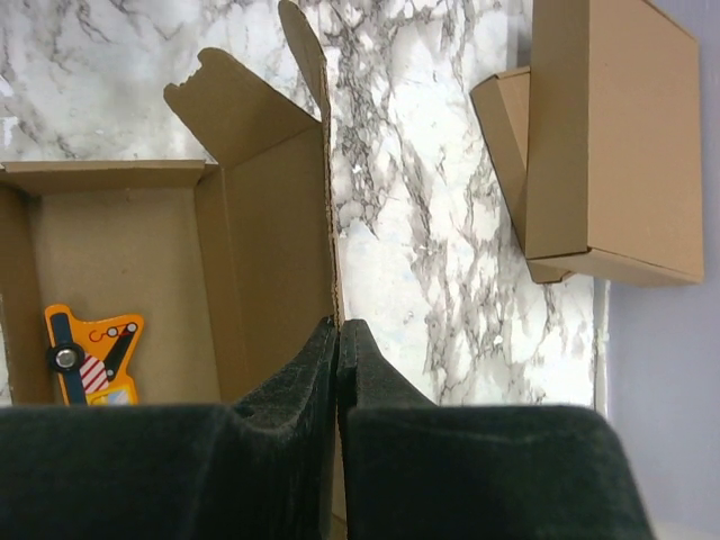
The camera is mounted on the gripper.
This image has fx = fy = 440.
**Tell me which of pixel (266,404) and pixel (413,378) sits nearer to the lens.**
Pixel (266,404)

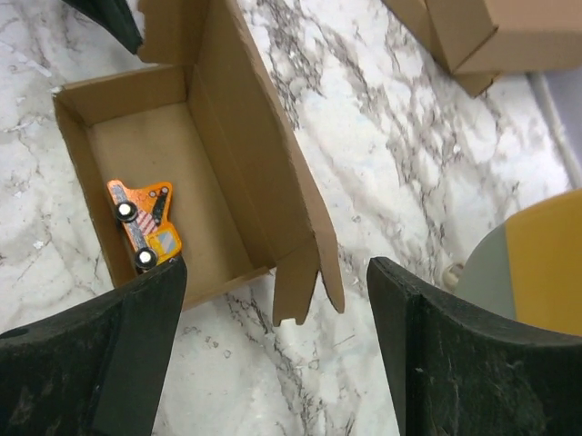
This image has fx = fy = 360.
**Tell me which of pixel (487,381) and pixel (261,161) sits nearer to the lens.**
Pixel (487,381)

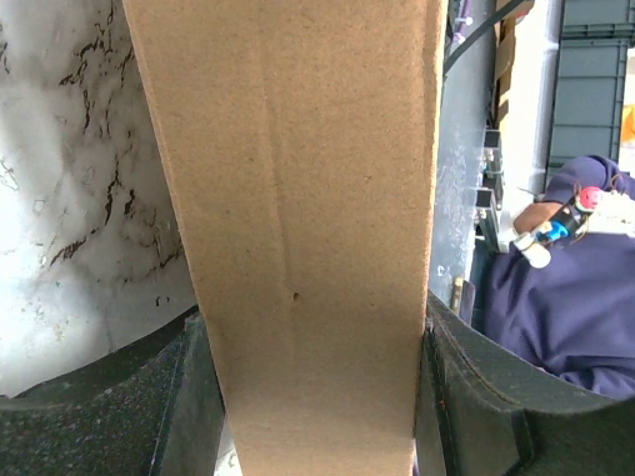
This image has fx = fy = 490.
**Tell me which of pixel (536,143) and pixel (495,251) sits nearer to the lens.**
Pixel (495,251)

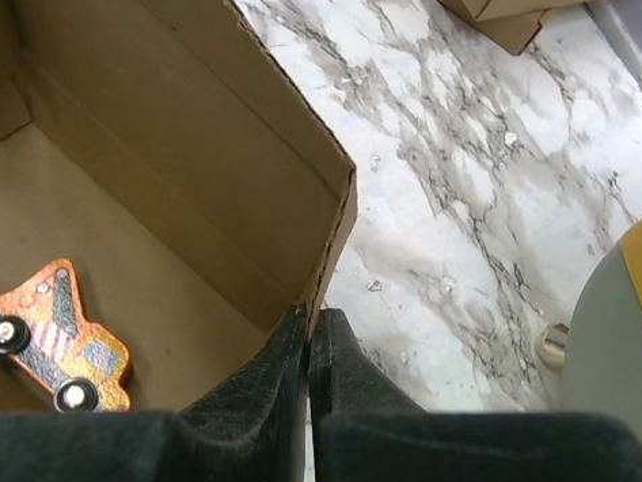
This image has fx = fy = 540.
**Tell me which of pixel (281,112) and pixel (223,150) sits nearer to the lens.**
Pixel (281,112)

